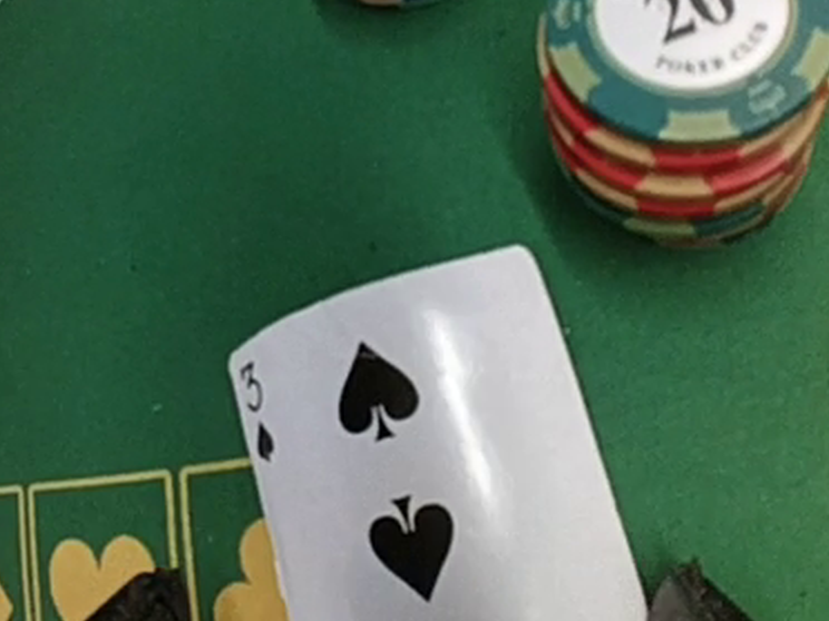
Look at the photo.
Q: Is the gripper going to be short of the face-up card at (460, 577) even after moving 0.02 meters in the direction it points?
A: no
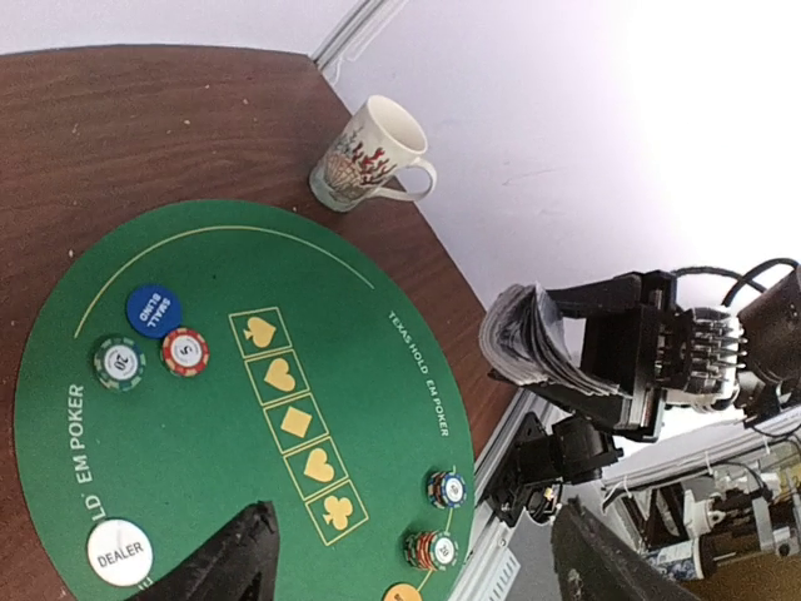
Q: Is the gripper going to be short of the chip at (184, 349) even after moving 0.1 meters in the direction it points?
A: yes
